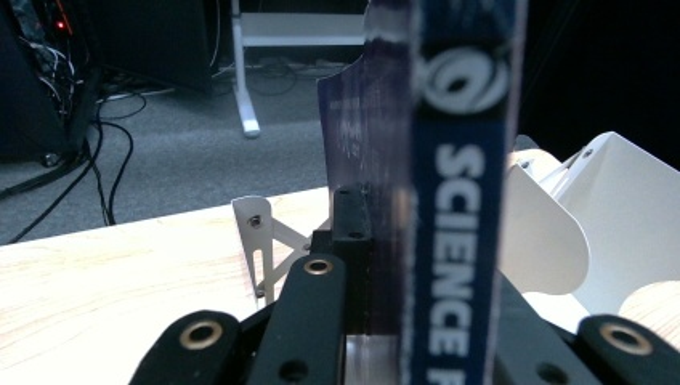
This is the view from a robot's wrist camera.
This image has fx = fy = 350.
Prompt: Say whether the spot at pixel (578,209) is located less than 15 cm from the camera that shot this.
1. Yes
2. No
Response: 2. No

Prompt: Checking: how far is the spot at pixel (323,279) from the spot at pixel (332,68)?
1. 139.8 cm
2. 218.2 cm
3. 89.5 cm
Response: 2. 218.2 cm

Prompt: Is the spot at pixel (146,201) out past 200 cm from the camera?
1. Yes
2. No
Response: 2. No

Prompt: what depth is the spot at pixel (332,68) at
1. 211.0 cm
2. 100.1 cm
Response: 1. 211.0 cm

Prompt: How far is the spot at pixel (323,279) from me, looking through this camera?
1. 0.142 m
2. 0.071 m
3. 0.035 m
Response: 2. 0.071 m

